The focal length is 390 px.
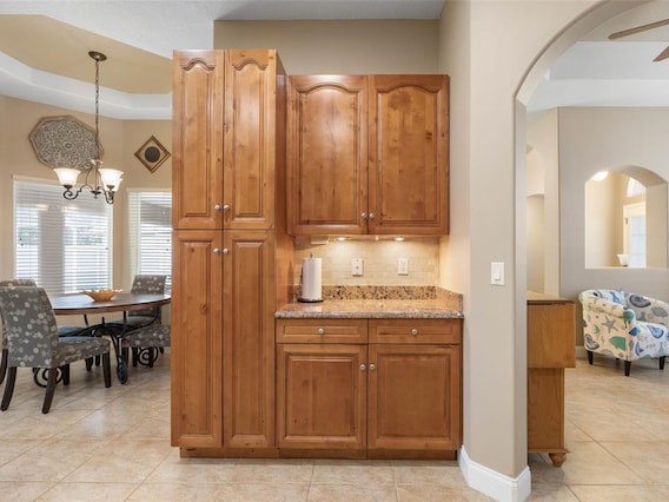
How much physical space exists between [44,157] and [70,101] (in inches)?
29.5

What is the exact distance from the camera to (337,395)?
7.90 feet

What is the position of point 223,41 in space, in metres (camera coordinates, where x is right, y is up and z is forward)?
(-0.85, 1.61, 3.07)

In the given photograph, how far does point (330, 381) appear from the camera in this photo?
242 cm

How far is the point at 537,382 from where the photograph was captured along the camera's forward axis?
7.76 feet

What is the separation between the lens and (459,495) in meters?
2.11

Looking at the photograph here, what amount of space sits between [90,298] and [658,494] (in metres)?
5.03

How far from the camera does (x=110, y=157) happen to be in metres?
5.47

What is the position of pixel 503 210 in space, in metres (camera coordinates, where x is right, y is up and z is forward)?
(0.91, 0.22, 2.09)

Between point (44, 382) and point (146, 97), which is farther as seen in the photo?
point (146, 97)

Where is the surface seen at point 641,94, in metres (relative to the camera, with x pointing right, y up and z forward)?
(3.58, 1.82, 4.47)

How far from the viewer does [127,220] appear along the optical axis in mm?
5618

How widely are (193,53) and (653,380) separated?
17.0ft

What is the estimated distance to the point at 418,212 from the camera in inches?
105

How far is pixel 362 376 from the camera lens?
239 cm

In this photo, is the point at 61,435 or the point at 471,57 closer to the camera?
the point at 471,57

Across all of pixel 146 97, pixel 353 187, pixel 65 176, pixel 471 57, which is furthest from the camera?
pixel 146 97

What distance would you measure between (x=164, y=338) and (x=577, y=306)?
5007 millimetres

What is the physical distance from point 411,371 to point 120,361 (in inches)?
122

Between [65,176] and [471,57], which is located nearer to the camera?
[471,57]

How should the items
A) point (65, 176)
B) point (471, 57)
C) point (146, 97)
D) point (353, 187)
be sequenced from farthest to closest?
point (146, 97) > point (65, 176) > point (353, 187) > point (471, 57)

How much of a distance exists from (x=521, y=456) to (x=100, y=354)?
12.0 ft

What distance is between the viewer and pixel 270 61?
248 cm
